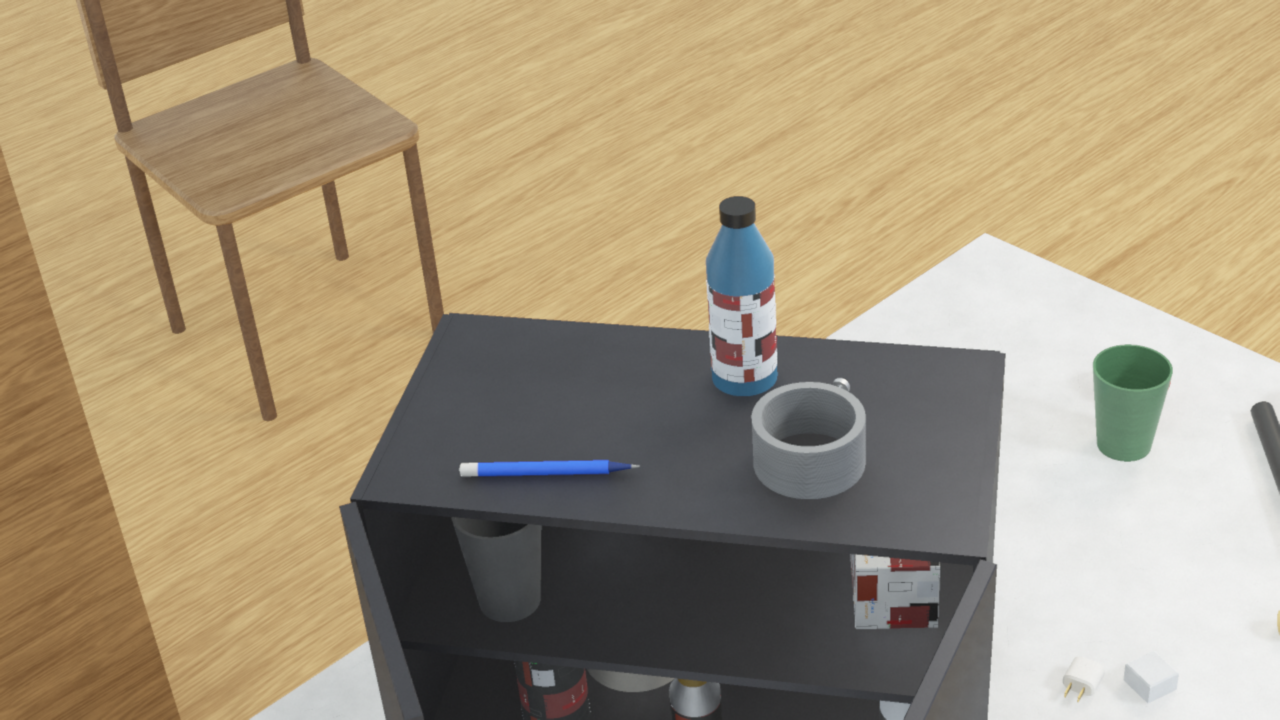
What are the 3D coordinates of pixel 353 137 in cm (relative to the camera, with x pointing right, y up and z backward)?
(-51.9, 40.3, -336.0)

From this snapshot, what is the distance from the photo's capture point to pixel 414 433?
1.585 meters

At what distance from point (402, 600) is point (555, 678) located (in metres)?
0.154

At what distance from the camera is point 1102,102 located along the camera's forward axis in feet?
13.765

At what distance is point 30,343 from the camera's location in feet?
7.756

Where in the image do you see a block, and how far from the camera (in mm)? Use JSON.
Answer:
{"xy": [1151, 677], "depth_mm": 1715}

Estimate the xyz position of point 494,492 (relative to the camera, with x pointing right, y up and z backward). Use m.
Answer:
(-0.119, -0.108, -1.516)

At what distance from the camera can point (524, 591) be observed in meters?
1.603

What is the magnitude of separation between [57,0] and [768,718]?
12.898ft

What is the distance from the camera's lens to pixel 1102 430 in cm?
198.7

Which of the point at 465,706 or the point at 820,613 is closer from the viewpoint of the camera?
the point at 820,613

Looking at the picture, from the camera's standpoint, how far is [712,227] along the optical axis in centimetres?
388.8

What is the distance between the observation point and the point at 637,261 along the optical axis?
380.4 cm

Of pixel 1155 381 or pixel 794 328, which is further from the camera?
pixel 794 328

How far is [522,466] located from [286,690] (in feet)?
4.959

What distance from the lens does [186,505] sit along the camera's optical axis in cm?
327.8

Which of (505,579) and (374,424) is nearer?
(505,579)

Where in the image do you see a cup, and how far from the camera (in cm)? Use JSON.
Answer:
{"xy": [1129, 399], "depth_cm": 193.3}

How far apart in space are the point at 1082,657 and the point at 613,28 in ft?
10.354
